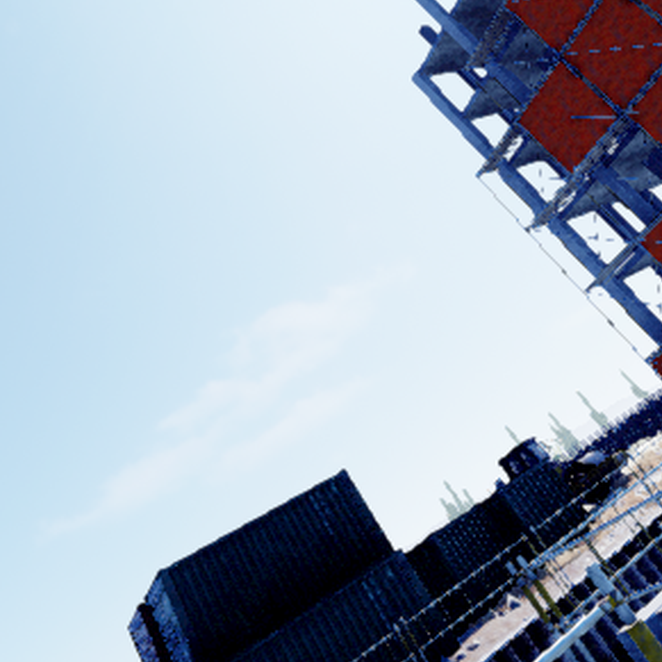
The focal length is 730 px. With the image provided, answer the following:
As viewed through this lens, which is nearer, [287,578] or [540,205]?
[287,578]

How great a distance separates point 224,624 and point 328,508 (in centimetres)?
418

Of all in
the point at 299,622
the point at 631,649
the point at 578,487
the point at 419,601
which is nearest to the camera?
the point at 631,649

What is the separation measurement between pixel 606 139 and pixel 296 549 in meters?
22.6

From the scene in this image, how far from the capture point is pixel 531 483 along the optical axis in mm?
25415

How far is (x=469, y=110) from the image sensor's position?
4058 centimetres

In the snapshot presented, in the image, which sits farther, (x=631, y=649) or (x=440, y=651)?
(x=440, y=651)

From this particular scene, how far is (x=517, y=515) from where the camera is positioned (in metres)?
24.5

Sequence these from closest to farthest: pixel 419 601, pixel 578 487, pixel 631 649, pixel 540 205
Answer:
pixel 631 649 → pixel 419 601 → pixel 578 487 → pixel 540 205

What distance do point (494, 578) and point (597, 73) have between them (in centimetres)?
2127

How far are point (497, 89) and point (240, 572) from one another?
100 feet

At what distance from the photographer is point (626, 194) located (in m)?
35.0

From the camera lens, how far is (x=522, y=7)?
109ft

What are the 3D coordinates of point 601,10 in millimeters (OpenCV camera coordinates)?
(11644, -13958, 30371)

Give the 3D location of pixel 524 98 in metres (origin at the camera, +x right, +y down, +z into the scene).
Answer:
(9.99, -12.27, 37.16)

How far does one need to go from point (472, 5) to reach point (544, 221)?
1284 centimetres

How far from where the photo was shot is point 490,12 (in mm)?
40699

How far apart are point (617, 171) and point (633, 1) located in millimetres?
8614

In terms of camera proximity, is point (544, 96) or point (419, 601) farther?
point (544, 96)

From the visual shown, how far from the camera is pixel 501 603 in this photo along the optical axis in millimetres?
22694

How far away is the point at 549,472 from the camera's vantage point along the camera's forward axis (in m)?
25.9

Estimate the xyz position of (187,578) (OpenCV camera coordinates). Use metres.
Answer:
(-3.72, 5.99, 19.72)

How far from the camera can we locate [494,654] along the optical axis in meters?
16.2
